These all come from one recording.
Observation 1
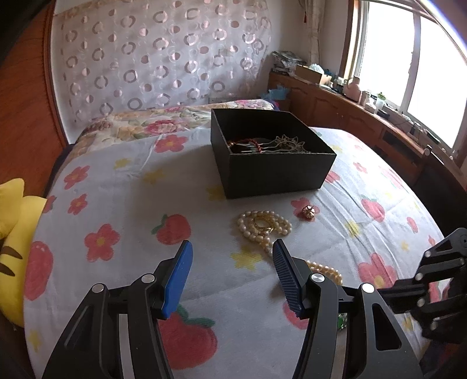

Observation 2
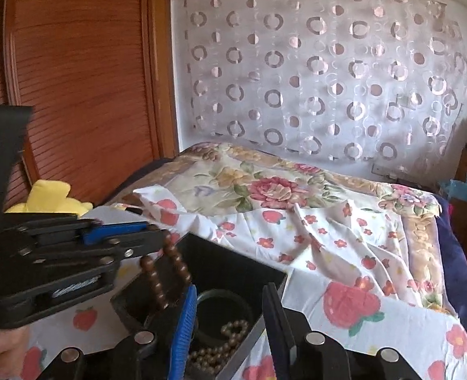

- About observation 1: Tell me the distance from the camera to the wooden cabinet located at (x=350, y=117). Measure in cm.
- 110 centimetres.
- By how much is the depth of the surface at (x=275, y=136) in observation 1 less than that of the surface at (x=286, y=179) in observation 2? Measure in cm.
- 88 centimetres.
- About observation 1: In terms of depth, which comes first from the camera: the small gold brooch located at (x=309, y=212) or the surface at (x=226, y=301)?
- The surface at (x=226, y=301).
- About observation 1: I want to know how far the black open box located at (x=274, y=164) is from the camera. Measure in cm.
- 17 centimetres.
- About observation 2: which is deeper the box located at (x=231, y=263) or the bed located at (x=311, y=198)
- The bed.
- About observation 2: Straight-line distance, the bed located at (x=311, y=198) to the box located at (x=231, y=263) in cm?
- 81 centimetres.
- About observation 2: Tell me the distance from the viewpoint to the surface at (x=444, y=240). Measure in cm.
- 74 centimetres.
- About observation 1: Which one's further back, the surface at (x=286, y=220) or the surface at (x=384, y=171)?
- The surface at (x=384, y=171).
